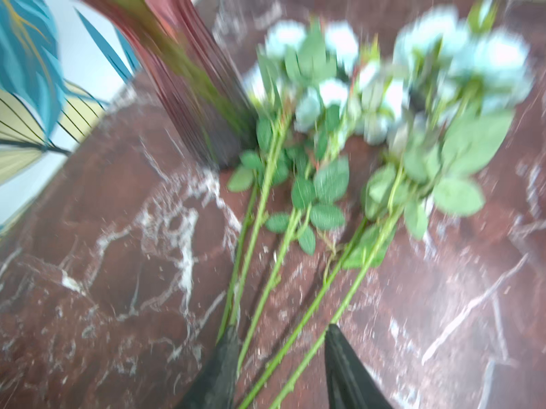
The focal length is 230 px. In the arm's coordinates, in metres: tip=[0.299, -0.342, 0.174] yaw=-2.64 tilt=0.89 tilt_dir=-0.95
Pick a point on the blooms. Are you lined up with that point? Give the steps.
Blooms: pixel (496, 67)
Going straight down, the gripper lands at: (304, 319)
Offset right in the picture: about 0.189 m
Offset up in the picture: about 0.196 m
Picture right, in the arm's axes = (cos(yaw), sin(yaw)) = (cos(-2.64), sin(-2.64)) = (-0.877, -0.481)
Picture up, in the arm's axes = (-sin(yaw), cos(yaw)) = (0.481, -0.877)
Move = offset right * picture right + offset up * picture up = 0.189 * (-0.877, -0.481) + 0.196 * (0.481, -0.877) = (-0.071, -0.263) m
New position = tip + move = (0.299, -0.342) + (-0.071, -0.263) = (0.228, -0.605) m
Length of the move = sqrt((-0.071)^2 + (-0.263)^2) = 0.272 m
Lined up (within 0.02 m)? 0.272 >= 0.02, so no
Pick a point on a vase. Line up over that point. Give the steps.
Vase: pixel (195, 89)
Going straight down, the gripper lands at: (304, 319)
Offset right in the picture: about -0.088 m
Offset up in the picture: about 0.190 m
Picture right, in the arm's axes = (cos(yaw), sin(yaw)) = (cos(-2.64), sin(-2.64)) = (-0.877, -0.481)
Picture up, in the arm's axes = (-sin(yaw), cos(yaw)) = (0.481, -0.877)
Move = offset right * picture right + offset up * picture up = -0.088 * (-0.877, -0.481) + 0.190 * (0.481, -0.877) = (0.169, -0.124) m
New position = tip + move = (0.299, -0.342) + (0.169, -0.124) = (0.468, -0.466) m
Length of the move = sqrt(0.169^2 + (-0.124)^2) = 0.210 m
Lined up to begin with (within 0.02 m)? 0.210 >= 0.02, so no
